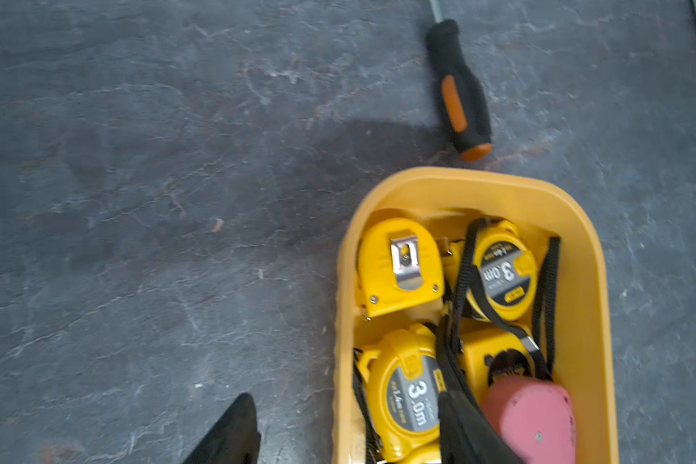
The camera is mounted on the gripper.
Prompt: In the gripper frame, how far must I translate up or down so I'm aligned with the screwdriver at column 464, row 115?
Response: Approximately 5.7 cm up.

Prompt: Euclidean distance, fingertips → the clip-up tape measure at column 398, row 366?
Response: 10.0 cm.

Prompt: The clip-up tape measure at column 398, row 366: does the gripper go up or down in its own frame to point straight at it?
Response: You'd move down.

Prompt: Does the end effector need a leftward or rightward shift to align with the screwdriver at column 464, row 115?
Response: For the screwdriver at column 464, row 115, it's right.

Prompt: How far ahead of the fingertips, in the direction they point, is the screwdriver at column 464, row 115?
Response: Close to 17.0 cm.

